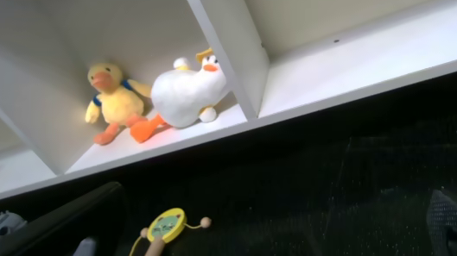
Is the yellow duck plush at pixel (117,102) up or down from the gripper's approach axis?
down
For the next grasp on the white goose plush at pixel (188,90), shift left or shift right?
left
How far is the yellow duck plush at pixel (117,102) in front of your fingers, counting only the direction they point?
approximately 32.1 cm
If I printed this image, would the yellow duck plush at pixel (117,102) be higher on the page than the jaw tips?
yes
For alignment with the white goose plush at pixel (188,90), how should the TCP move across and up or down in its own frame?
left: 9.3 cm, then down: 7.3 cm
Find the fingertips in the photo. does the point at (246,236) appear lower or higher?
lower
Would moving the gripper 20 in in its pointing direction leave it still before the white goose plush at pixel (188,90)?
no
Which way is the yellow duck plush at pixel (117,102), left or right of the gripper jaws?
left
